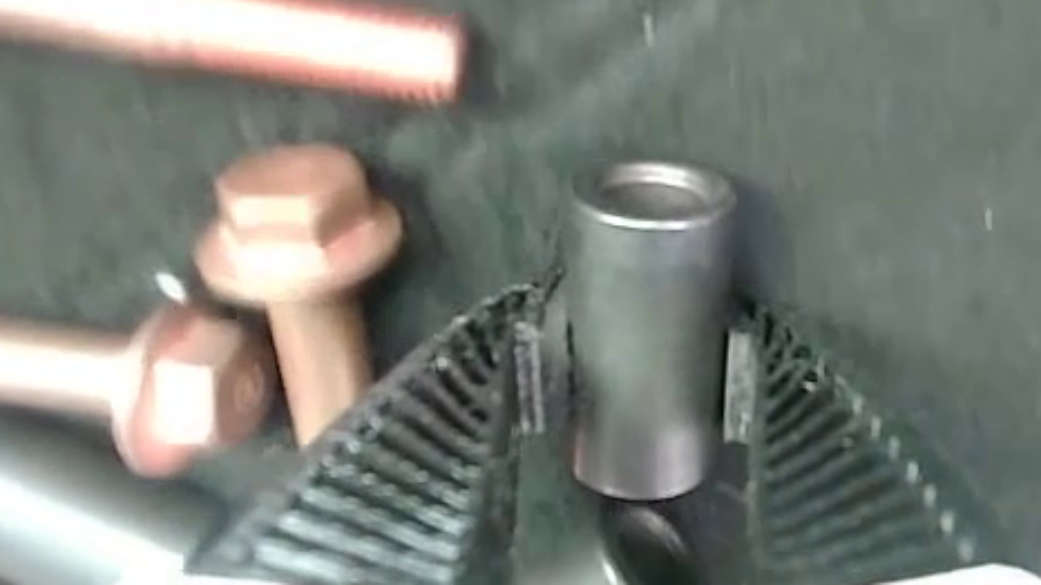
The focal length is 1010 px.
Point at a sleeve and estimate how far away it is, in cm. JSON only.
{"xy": [651, 260], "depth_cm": 11.8}
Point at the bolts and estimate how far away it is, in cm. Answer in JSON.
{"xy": [291, 237], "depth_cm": 13.9}
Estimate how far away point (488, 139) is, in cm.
14.7
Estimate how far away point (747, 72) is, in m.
0.137
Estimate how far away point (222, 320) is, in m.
0.156
